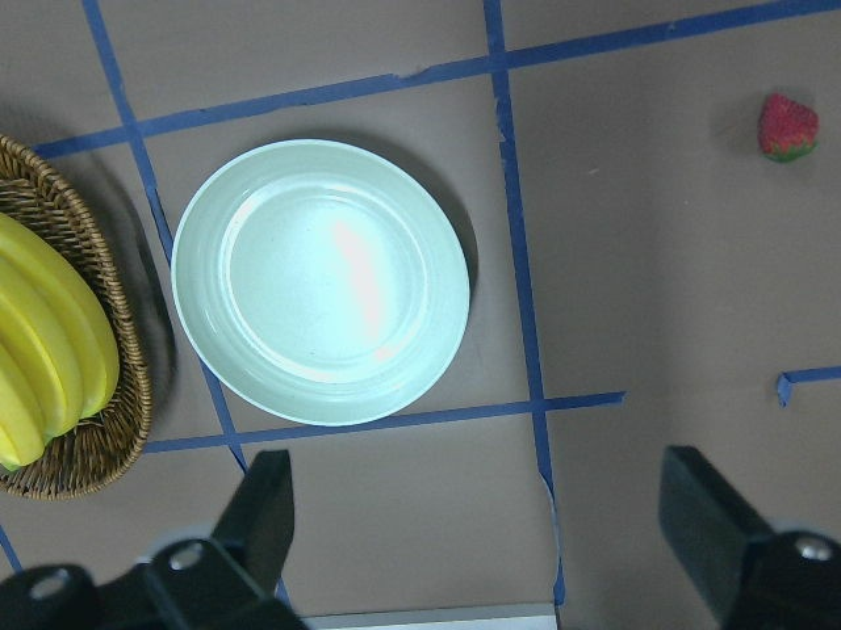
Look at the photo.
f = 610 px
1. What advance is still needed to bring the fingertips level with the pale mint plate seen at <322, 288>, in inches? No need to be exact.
approximately 10 inches
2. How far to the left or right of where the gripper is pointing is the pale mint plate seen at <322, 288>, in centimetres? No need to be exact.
left 9 centimetres
